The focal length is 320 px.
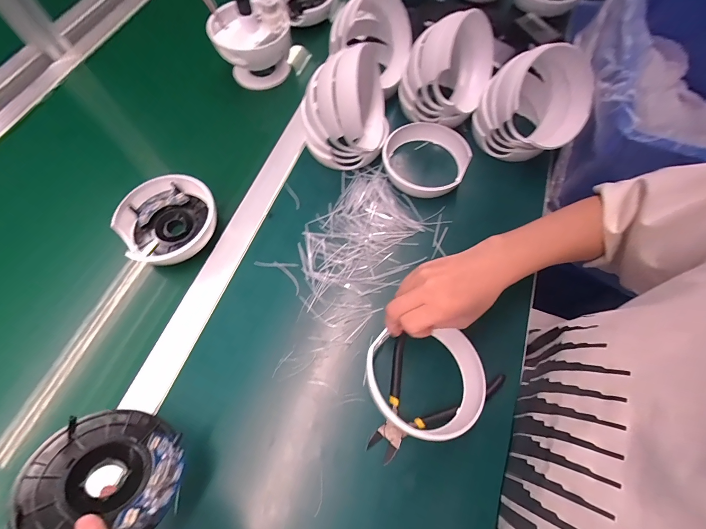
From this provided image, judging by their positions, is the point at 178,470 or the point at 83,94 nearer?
the point at 178,470

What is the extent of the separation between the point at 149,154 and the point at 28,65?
242mm

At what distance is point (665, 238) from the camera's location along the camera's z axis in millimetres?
270

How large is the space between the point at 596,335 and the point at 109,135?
0.93 m

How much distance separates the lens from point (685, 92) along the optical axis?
609 mm

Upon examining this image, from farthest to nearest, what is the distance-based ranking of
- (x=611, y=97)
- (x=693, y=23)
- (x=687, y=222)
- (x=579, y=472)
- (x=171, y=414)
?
(x=693, y=23) → (x=611, y=97) → (x=171, y=414) → (x=687, y=222) → (x=579, y=472)

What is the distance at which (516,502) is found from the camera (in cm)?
24.9

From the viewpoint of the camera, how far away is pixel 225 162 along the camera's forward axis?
2.717 ft

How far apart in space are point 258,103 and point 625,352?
740 mm

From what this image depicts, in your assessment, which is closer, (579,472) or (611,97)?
(579,472)

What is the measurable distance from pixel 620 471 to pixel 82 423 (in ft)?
1.26

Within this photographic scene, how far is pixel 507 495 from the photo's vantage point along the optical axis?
10.52 inches

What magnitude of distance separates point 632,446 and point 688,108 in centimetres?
72.9

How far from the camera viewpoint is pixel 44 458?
237 mm

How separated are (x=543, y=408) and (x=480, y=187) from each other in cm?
28.9

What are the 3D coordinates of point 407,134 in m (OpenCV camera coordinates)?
(0.080, -0.194, 0.483)

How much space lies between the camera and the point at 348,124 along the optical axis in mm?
372

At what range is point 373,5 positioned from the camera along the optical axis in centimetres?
47.1

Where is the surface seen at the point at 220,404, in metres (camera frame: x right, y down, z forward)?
(-0.134, 0.142, 0.328)

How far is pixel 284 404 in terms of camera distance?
13.20 inches

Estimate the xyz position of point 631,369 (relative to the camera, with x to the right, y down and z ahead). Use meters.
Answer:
(0.182, 0.069, 0.211)

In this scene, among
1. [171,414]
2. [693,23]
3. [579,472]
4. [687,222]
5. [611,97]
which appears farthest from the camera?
[693,23]
